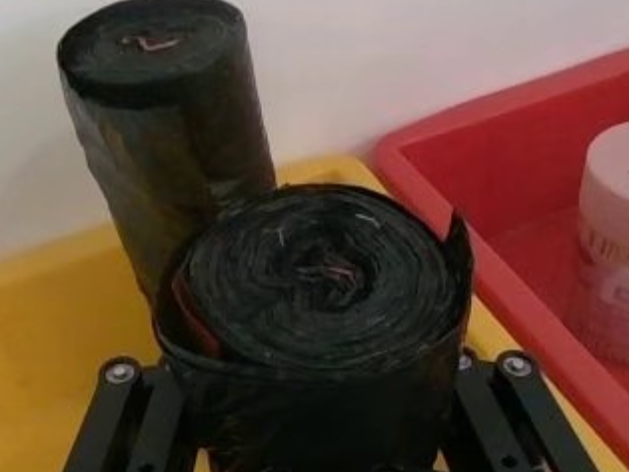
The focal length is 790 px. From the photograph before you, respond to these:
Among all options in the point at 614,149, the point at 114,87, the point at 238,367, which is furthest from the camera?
the point at 614,149

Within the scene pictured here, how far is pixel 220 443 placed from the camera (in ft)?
0.452

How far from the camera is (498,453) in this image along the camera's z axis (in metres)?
0.133

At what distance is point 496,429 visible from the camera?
0.139m

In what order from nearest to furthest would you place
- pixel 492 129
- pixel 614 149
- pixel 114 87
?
pixel 114 87
pixel 614 149
pixel 492 129

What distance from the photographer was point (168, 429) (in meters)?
0.135

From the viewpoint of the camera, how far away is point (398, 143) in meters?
0.317

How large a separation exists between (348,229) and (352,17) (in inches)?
6.02

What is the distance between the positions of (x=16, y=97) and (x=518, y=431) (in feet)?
0.605

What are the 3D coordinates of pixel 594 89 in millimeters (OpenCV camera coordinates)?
(121, -63, 343)

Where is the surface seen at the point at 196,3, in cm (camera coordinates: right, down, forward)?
(-3.2, -6.3, 21.2)

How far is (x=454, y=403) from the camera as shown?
0.473ft

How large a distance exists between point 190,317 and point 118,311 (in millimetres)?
175

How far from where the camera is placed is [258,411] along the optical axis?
0.129m

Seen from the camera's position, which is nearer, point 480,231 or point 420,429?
point 420,429

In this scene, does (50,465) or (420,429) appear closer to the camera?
(420,429)

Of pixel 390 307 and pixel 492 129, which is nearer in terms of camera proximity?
pixel 390 307

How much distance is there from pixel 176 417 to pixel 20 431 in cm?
20.0

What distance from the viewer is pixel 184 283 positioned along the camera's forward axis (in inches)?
5.77

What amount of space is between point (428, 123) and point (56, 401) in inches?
7.46

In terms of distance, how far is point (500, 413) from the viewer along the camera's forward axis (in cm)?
14.2

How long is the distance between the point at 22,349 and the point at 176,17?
0.156m

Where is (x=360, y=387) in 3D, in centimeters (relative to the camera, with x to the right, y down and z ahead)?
(0.7, 2.4, 12.5)
